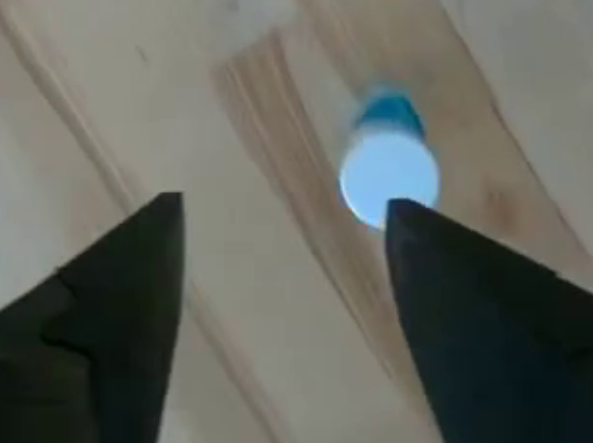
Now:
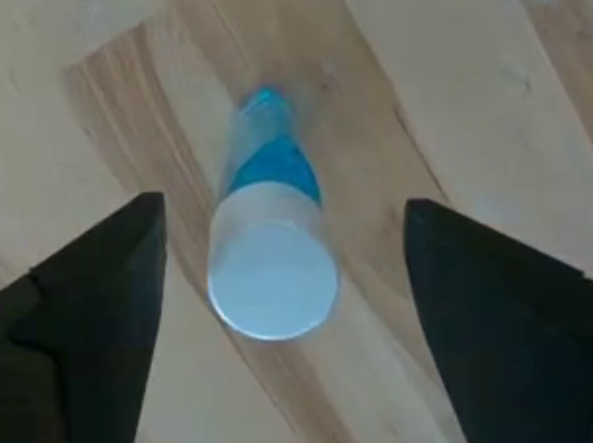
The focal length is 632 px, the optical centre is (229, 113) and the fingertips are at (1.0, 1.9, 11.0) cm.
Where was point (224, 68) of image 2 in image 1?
[344, 65]
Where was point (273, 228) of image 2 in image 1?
[387, 140]
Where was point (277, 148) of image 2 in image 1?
[390, 108]
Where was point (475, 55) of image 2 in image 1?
[560, 52]
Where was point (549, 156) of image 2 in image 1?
out of view
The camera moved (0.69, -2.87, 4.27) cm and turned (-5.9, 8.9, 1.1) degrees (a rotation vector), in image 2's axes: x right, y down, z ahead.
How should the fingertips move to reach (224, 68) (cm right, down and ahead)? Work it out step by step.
Same point in image 1: (344, 65)
Lens distortion: small
Corrected for the turn = (344, 65) rotated by (5.9, -8.9, -1.1) degrees = (244, -1)
Disparity in y = -1 − 68 = -69 px
Pixels from centre = -1 − 113 = -114 px
Depth = (focal length × move down − pixels from centre × move ahead) ÷ disparity = (632 × (-2.87) − (-114) × 4.27) ÷ (-69) = (-1813.84 − (-486.78)) ÷ (-69) = -1327.06 ÷ (-69) = 19.2 cm
Right of the camera = (x − centre x) × depth ÷ focal length = (224 − 229) × 19.2 ÷ 632 = -0.2 cm
Down from the camera = (y − centre y) × depth ÷ focal length = (68 − 113) × 19.2 ÷ 632 = -1.4 cm
From the fingertips = (right, down, depth) − fingertips = (-0.2, -1.4, 19.2) − (1.0, 1.9, 11.0) = (-1.2, -3.3, 8.2) cm
Between the fingers? no
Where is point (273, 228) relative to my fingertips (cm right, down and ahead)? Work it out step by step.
Same point in image 1: (387, 140)
Lens distortion: small
Corrected for the turn = (387, 140) rotated by (5.9, -8.9, -1.1) degrees = (286, 73)
Disparity in y = 73 − 228 = -155 px
Pixels from centre = 73 − 113 = -40 px
Depth = (focal length × move down − pixels from centre × move ahead) ÷ disparity = (632 × (-2.87) − (-40) × 4.27) ÷ (-155) = (-1813.84 − (-170.8)) ÷ (-155) = -1643.04 ÷ (-155) = 10.6 cm
Right of the camera = (x − centre x) × depth ÷ focal length = (273 − 229) × 10.6 ÷ 632 = 0.7 cm
Down from the camera = (y − centre y) × depth ÷ focal length = (228 − 113) × 10.6 ÷ 632 = 1.9 cm
From the fingertips = (right, down, depth) − fingertips = (0.7, 1.9, 10.6) − (1.0, 1.9, 11.0) = (-0.3, 0.0, -0.4) cm
Between the fingers? yes
